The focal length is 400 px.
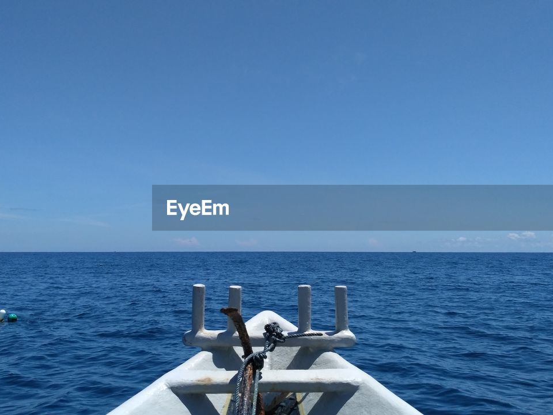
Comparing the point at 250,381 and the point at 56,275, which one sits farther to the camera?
the point at 56,275

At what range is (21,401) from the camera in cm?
867

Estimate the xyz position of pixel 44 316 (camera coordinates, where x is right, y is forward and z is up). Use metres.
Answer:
(-12.06, 20.28, -5.69)

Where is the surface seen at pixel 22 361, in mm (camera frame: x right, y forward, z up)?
(-7812, 11982, -4731)

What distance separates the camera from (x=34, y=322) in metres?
18.7

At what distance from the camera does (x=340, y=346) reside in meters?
5.80

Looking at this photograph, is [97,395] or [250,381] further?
[97,395]

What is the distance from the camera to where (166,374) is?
4274mm

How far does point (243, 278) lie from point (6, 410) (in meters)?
41.0

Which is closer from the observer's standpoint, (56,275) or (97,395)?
(97,395)

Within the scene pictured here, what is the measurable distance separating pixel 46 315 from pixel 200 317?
19176 mm

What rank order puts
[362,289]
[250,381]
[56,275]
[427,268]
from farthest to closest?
1. [427,268]
2. [56,275]
3. [362,289]
4. [250,381]

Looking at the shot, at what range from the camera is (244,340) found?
4.53 m

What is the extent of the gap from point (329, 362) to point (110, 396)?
5.92 meters

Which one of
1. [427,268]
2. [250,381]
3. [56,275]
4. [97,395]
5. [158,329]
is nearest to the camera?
[250,381]

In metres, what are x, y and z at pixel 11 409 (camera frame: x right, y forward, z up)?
(-5.60, 8.22, -4.27)

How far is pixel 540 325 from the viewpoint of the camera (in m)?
18.1

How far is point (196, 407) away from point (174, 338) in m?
11.5

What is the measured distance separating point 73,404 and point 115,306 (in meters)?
16.5

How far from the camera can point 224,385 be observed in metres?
4.11

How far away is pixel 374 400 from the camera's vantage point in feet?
13.5

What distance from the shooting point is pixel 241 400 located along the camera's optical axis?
3650mm

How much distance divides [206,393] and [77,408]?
568cm
